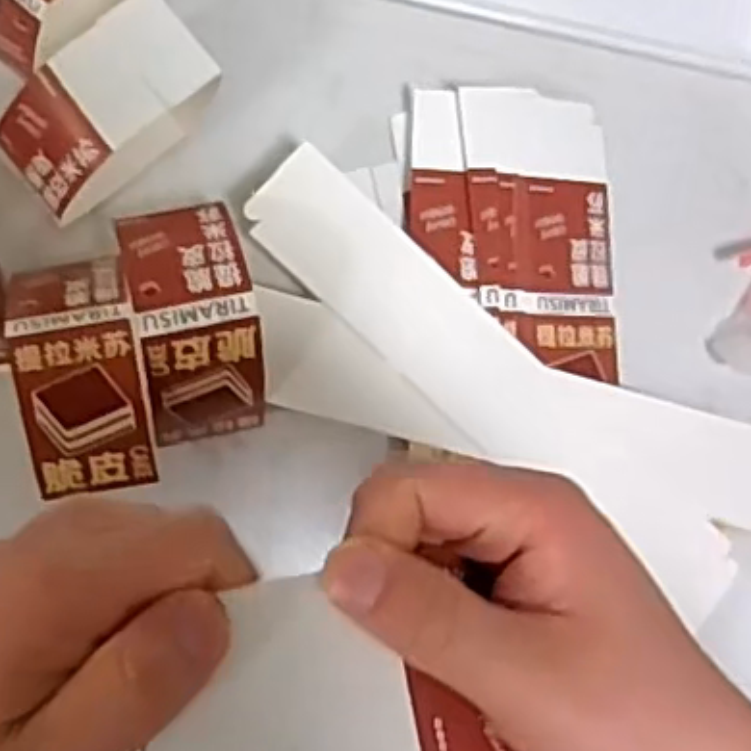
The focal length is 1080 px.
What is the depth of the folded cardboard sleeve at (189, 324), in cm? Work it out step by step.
Edges: (172, 208), (221, 436)
Real span ≈ 12.0 cm
Apparent span = √((221 − 172)² + (436 − 208)²) = 233 px
Depth = focal length × real span / apparent span = 1080 × 12.0 / 233 = 55.6 cm
